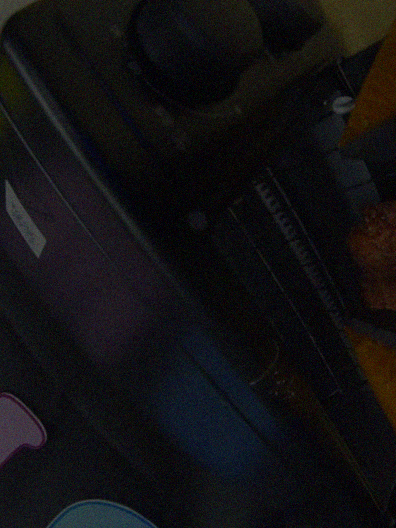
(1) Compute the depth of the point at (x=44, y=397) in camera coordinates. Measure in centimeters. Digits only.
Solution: 51.7
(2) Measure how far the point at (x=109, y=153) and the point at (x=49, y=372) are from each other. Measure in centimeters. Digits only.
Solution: 55.8
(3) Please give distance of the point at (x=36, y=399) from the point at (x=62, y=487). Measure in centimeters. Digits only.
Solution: 16.6
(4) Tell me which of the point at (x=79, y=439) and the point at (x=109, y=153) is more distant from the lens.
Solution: point at (x=79, y=439)
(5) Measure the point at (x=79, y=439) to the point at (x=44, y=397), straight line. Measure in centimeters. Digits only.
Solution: 9.7
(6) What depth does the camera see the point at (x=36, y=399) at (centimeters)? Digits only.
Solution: 50.9
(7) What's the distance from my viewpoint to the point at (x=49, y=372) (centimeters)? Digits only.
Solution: 52.7
